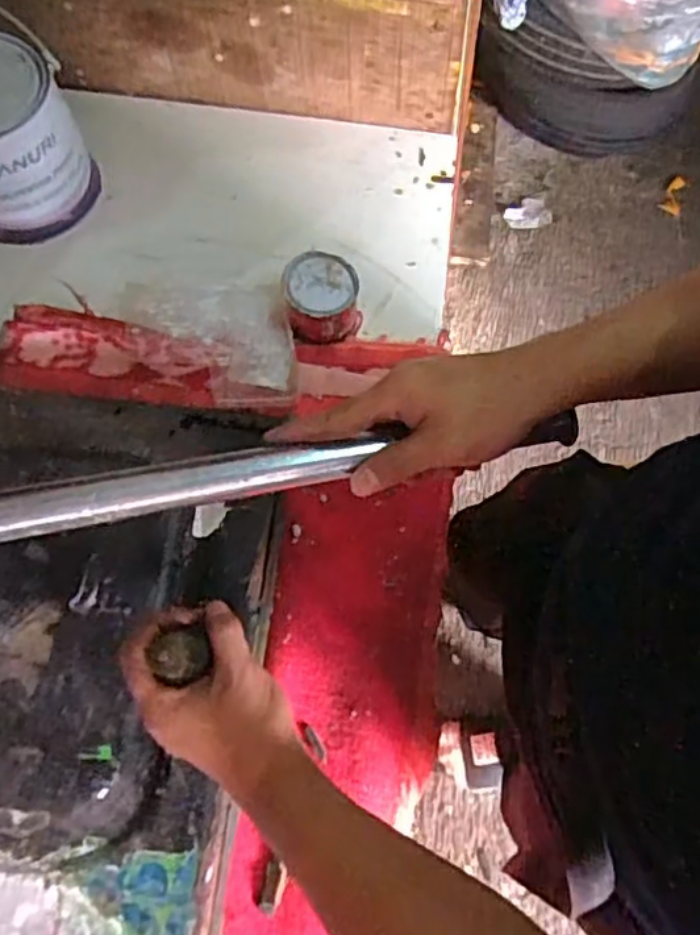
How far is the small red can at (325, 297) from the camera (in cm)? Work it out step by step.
Endpoints: (320, 251), (320, 345)
Physical span ≈ 9.4 cm
Span in the image = 345 − 251 = 94 px
Focal length ≈ 740 px
Distance = focal length × physical span ÷ span in the image = 740 × 9.4 ÷ 94 = 74.0 cm
